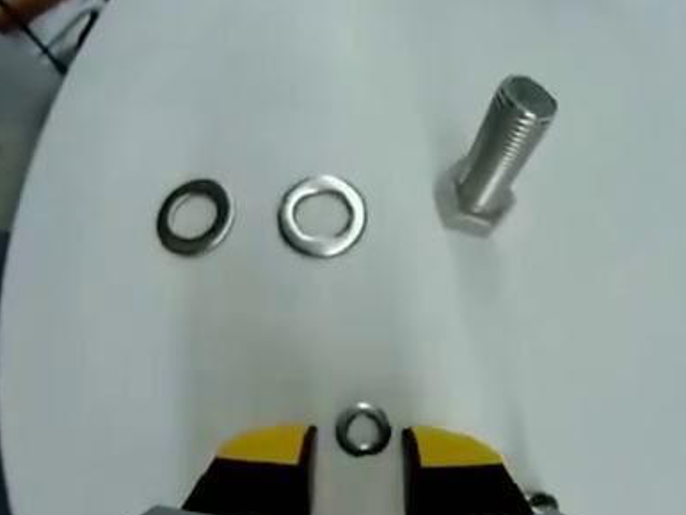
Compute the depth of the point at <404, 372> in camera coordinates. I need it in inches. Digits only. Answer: 5.0
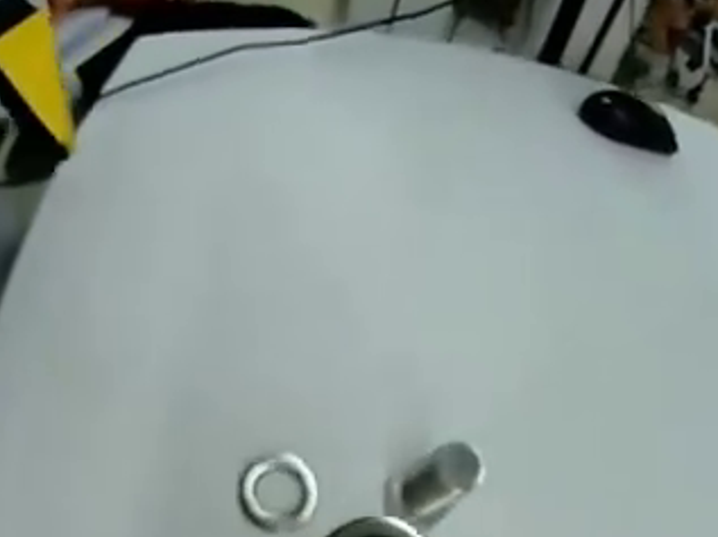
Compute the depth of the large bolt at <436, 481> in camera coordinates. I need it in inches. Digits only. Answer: 5.8
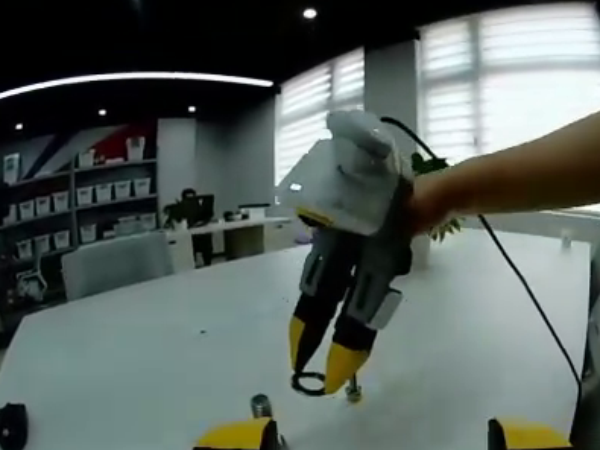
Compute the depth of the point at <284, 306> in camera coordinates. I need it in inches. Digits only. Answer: 27.2
